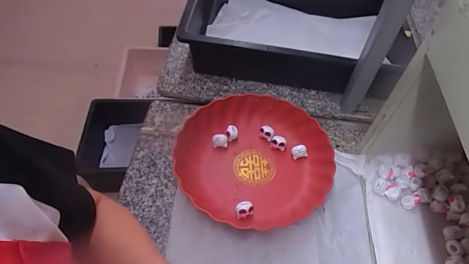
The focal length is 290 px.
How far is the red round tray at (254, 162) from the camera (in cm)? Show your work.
Endpoints: (173, 164), (335, 164)
Actual size ≈ 26.6 cm
Size in the image = 335 − 173 = 162 px
Distance from the camera = focal length × actual size ÷ size in the image = 290 × 26.6 ÷ 162 = 47.6 cm
